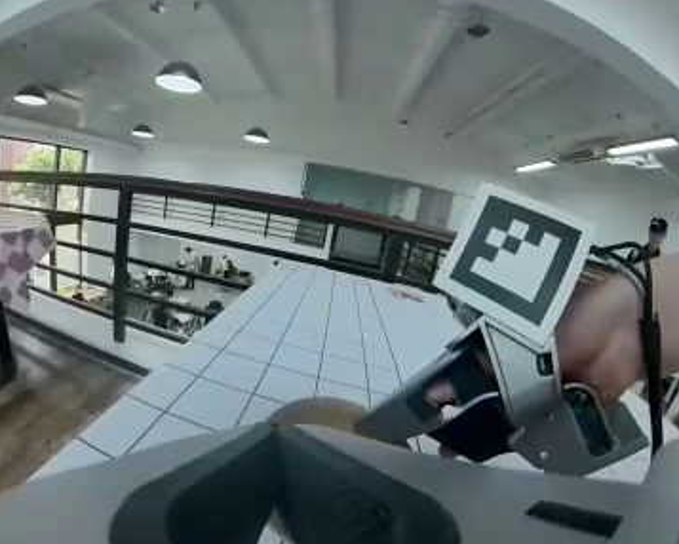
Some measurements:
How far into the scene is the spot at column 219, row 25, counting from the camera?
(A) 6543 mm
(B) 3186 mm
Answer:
B
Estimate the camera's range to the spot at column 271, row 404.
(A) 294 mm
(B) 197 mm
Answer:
A
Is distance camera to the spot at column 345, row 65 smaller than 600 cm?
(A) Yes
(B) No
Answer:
A
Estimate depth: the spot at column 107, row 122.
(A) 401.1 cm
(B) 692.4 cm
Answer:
A
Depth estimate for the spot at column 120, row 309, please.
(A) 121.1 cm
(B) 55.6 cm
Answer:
A
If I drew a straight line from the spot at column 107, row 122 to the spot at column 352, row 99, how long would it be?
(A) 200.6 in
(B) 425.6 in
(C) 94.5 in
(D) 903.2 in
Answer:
A
